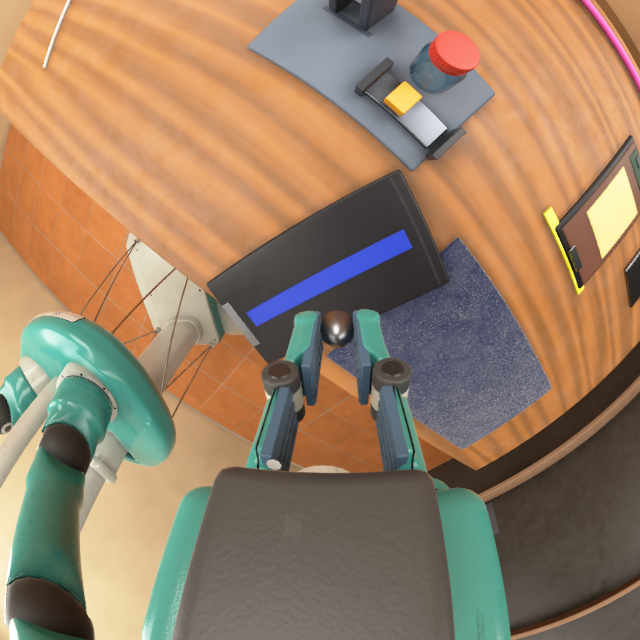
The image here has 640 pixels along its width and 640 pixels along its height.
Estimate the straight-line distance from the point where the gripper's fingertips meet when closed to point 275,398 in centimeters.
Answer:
5.1

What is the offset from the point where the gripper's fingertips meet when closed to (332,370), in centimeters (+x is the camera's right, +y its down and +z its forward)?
(1.2, 6.9, 30.7)

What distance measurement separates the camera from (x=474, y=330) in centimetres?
37.7

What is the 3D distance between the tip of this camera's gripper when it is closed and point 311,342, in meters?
0.021

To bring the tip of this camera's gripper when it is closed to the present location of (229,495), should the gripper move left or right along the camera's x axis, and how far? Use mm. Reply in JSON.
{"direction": "left", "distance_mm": 21}

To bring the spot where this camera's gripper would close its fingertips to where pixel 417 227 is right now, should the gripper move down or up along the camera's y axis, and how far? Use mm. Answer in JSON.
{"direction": "up", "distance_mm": 124}

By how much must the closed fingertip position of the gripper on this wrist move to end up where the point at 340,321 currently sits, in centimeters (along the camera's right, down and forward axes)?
(0.1, -1.2, -0.1)

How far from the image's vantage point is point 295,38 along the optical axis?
195mm

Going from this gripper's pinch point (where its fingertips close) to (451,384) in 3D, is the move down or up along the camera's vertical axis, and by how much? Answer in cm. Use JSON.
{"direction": "down", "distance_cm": 10.0}

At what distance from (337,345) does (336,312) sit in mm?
18

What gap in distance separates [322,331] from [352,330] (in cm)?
1.5

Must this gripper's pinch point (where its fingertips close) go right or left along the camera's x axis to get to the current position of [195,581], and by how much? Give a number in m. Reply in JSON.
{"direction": "left", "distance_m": 0.023}

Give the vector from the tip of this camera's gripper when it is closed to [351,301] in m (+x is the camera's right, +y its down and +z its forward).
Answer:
(0.033, -0.037, 0.224)

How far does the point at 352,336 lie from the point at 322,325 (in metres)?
0.016

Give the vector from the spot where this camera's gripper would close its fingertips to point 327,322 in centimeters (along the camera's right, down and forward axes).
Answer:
(-0.5, -1.2, 0.1)

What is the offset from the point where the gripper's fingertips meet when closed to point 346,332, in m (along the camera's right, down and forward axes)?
(0.004, -0.007, -0.002)

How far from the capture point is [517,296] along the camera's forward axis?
34.9 cm

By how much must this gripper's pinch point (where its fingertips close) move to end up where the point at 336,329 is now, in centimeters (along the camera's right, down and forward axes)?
(-0.1, -0.8, -0.3)

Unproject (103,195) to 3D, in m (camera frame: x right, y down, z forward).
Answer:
(-0.338, -0.194, 0.304)

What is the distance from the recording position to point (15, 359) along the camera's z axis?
2.960 ft
